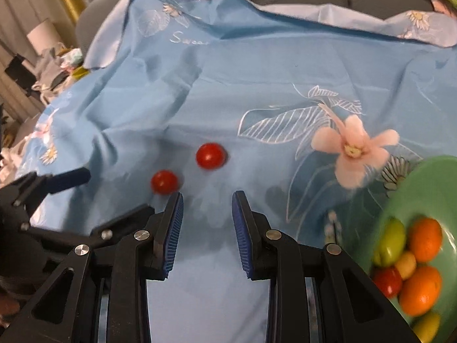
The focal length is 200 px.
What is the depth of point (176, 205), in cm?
10.3
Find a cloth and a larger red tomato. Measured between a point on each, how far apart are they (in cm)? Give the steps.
Cloth: pixel (238, 76), depth ~ 29.6 cm
Larger red tomato: pixel (211, 155), depth ~ 20.4 cm
Offset across the image ~ 12.2 cm
Depth offset = 29.6 - 20.4 = 9.2 cm
Distance = sqrt(offset across the image**2 + depth offset**2) = sqrt(12.2**2 + 9.2**2) = 15.3 cm
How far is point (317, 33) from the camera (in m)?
0.335
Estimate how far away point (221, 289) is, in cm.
14.1
